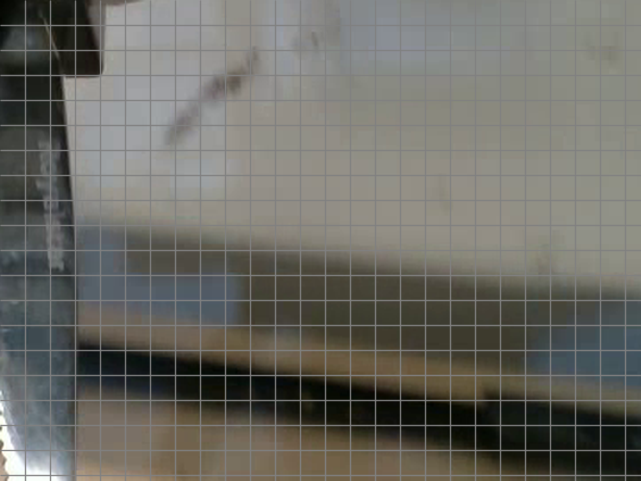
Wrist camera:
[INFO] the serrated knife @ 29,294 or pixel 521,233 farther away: Pixel 521,233
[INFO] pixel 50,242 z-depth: 17 cm
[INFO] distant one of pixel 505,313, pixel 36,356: Pixel 505,313
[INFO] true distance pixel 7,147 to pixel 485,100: 23 cm
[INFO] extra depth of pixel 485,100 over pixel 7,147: 20 cm
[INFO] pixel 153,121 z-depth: 38 cm
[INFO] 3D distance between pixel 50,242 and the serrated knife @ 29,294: 1 cm
